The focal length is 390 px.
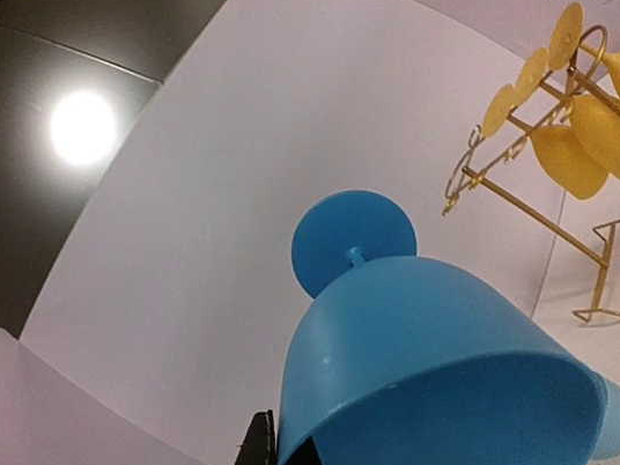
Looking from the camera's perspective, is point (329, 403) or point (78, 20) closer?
point (329, 403)

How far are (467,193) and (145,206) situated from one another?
0.652 metres

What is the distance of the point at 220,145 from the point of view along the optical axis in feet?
2.469

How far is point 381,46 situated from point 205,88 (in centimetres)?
41.1

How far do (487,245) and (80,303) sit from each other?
0.820m

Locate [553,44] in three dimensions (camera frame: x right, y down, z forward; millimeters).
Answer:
(252, -188, 319)

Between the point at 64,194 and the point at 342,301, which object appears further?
the point at 64,194

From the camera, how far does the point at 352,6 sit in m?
0.855

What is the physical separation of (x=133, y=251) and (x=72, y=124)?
383 mm

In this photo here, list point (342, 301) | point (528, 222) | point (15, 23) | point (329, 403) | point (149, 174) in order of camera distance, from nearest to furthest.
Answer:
point (329, 403)
point (342, 301)
point (149, 174)
point (528, 222)
point (15, 23)

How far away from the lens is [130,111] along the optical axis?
2.640 ft

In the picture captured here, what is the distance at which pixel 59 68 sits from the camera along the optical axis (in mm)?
820

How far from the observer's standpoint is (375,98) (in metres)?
0.804

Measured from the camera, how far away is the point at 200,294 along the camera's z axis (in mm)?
691

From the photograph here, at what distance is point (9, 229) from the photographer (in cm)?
72.8

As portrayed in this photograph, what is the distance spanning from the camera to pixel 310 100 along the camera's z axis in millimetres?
788

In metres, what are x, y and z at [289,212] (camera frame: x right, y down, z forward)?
(-0.038, -0.038, 0.737)

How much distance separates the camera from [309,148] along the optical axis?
76.6 centimetres

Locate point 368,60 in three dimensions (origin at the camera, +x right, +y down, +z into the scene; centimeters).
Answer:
(13.5, -38.3, 82.3)

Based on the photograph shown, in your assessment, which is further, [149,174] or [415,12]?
[415,12]

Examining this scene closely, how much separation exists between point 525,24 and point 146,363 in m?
1.121

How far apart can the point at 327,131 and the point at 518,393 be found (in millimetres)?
718

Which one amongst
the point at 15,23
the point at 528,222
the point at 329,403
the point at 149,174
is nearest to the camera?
the point at 329,403
